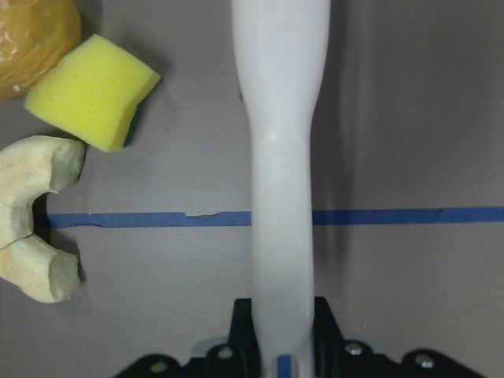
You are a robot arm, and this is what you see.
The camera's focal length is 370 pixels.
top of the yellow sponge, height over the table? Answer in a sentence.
Its top is 1.1in up.
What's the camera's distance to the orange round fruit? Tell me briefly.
About 7.4in from the camera.
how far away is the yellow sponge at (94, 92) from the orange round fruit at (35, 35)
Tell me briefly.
About 1.5in apart.
